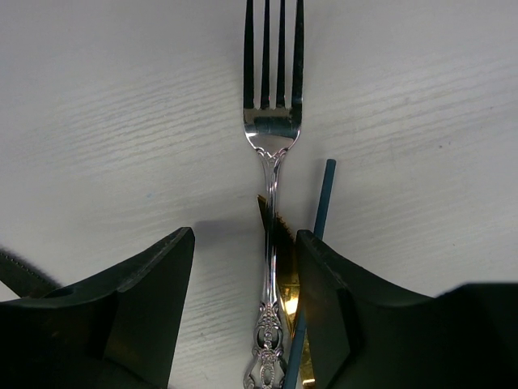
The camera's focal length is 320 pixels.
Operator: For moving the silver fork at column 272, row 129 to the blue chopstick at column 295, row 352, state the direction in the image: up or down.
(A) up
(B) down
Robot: (B) down
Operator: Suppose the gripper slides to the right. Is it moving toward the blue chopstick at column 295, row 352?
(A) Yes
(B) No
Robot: (A) Yes
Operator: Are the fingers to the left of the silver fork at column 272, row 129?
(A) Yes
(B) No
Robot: (A) Yes
